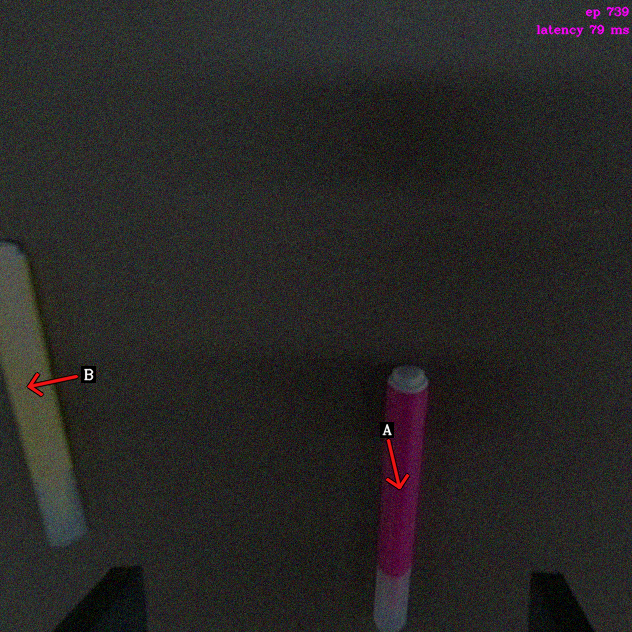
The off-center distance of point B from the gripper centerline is 12.9 cm left.
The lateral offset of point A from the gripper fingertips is 1.7 cm right.
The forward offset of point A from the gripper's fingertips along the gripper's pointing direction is 10.2 cm.
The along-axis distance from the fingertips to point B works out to 9.8 cm.
